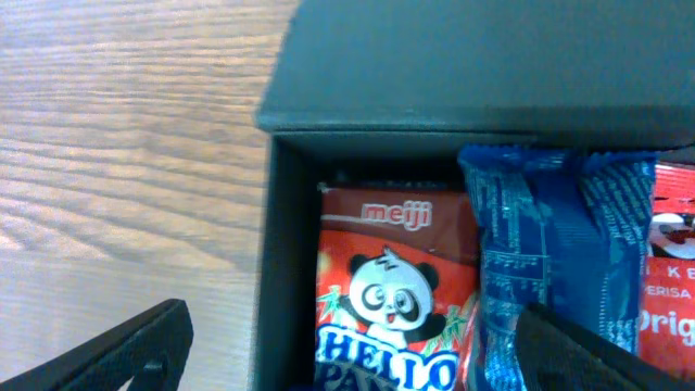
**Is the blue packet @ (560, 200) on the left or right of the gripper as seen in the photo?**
right

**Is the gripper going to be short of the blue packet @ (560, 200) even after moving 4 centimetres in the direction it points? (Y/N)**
N

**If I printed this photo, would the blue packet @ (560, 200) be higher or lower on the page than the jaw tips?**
higher

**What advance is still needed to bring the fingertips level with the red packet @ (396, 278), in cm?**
approx. 2.2 centimetres

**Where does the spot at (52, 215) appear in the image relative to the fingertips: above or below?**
above

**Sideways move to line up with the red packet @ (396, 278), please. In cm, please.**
1.6 centimetres to the right

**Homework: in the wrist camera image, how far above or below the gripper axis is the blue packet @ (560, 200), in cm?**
2.8 centimetres up

